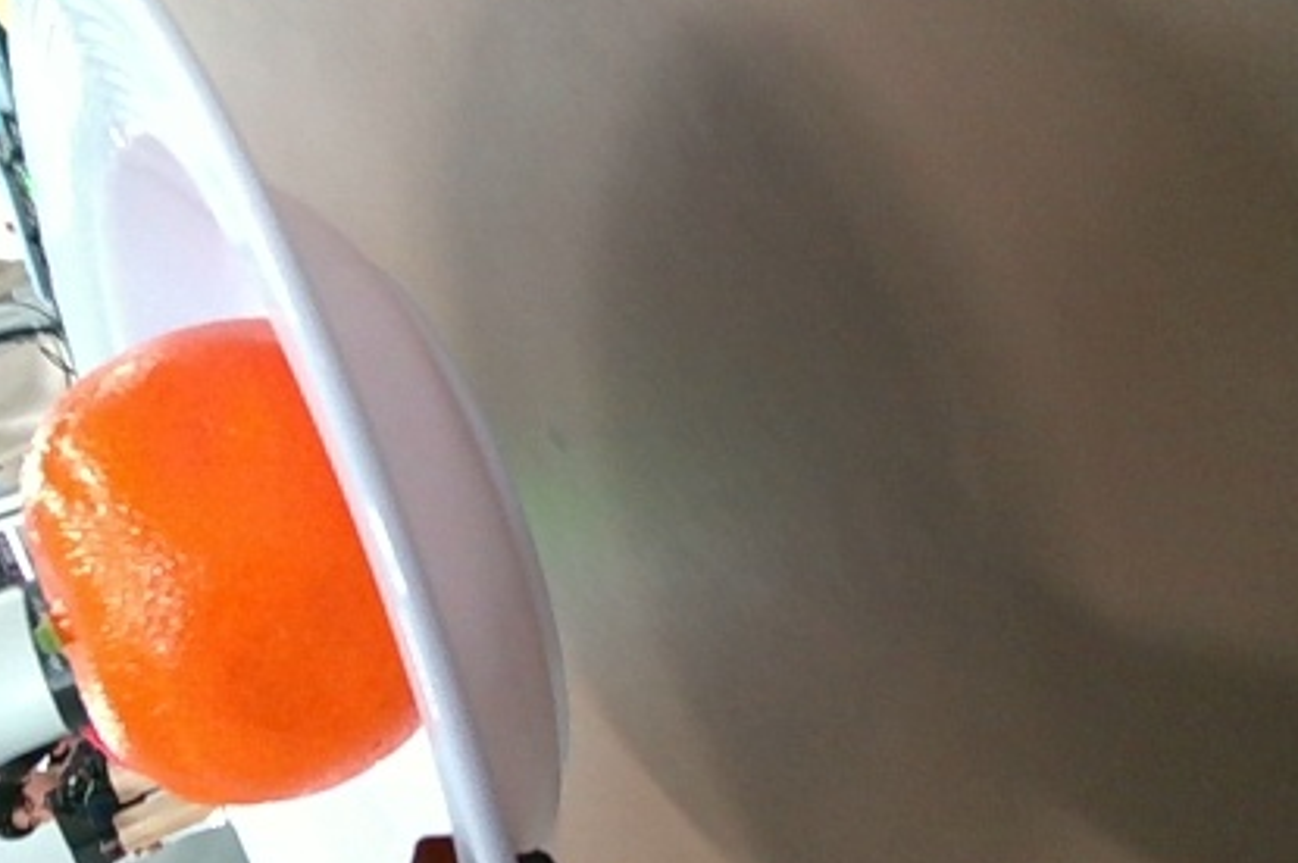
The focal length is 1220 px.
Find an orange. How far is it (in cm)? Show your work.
Pixel: (217, 611)
Edge pixels: (122, 359), (287, 794)
Size in pixels = √((287 − 122)² + (794 − 359)²) = 465 px
Physical size ≈ 6.3 cm
Depth = focal length × physical size ÷ size in pixels = 1220 × 6.3 ÷ 465 = 16.5 cm
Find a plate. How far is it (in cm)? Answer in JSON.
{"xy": [161, 226], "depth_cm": 22.3}
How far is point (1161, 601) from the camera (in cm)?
15.5
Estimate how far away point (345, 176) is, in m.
0.436
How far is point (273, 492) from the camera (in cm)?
15.6
